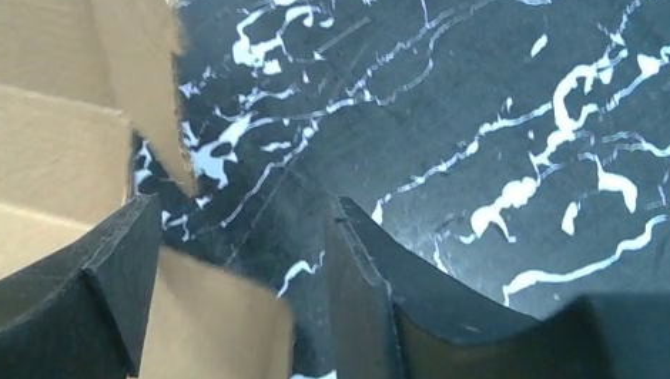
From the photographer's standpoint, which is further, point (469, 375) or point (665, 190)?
point (665, 190)

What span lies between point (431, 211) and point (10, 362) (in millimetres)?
188

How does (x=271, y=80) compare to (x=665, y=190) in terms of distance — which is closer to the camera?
(x=665, y=190)

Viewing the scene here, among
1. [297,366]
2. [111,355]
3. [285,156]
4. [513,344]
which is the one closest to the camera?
[513,344]

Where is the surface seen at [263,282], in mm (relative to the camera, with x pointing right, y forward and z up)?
(-28, 237, -35)

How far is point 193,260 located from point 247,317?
0.03m

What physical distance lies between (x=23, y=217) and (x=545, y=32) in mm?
227

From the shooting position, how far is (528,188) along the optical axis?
0.23m

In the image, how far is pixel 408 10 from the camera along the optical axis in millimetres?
259

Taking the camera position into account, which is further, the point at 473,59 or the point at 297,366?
the point at 473,59

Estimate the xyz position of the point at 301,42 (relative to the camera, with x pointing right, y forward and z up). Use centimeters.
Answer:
(-1.5, 26.1, 6.3)

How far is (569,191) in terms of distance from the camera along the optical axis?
0.23 meters

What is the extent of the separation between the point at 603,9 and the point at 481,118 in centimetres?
6.7

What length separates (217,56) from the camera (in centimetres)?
26.4

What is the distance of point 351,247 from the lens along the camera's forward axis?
108 millimetres

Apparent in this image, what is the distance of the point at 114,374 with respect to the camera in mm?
105

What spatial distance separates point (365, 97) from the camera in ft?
0.82

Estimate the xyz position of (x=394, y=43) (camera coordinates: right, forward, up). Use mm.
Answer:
(24, 256, 61)

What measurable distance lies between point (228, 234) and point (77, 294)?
0.517ft

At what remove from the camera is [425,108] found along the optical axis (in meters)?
0.25

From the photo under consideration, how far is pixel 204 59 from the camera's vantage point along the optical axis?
0.868ft

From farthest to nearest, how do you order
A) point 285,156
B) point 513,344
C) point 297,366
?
point 285,156, point 297,366, point 513,344
